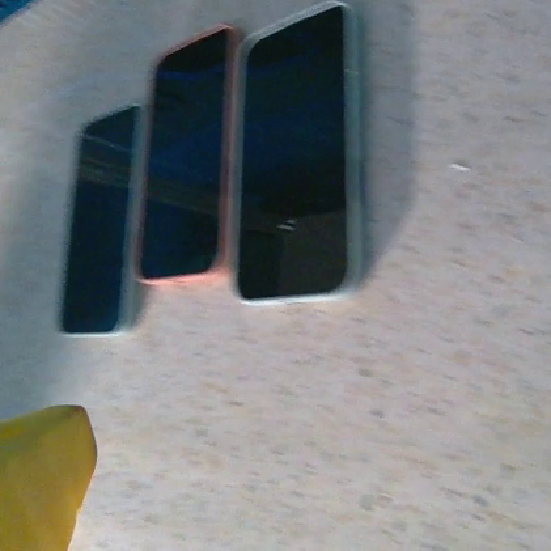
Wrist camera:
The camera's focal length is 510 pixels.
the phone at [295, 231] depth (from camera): 24.4 cm
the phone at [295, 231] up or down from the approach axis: down
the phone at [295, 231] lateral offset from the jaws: 2.3 cm to the left
